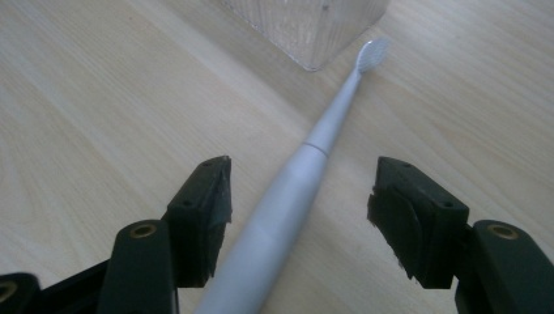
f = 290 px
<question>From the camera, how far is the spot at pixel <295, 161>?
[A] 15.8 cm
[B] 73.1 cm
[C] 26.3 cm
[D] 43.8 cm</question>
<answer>A</answer>
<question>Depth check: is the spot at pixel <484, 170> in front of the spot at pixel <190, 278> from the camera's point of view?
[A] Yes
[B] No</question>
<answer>B</answer>
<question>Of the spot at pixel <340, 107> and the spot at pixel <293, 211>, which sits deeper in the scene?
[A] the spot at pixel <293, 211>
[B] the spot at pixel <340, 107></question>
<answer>B</answer>
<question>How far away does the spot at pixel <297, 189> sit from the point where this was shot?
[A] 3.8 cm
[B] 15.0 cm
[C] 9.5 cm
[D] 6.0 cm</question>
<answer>B</answer>
